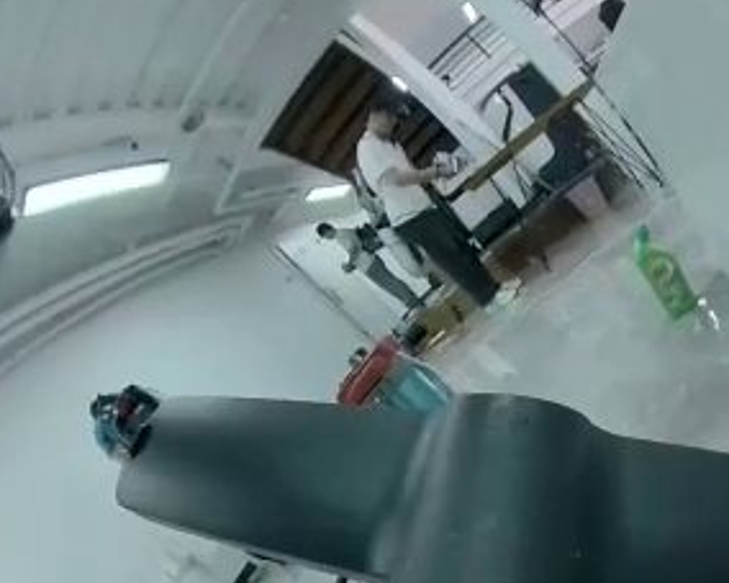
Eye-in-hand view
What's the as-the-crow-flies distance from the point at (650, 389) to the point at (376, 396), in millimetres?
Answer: roughly 762 millimetres
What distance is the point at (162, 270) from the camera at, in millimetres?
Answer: Estimated at 4309 millimetres.
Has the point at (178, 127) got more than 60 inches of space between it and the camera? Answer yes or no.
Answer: Yes
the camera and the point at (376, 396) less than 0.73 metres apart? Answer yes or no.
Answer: No
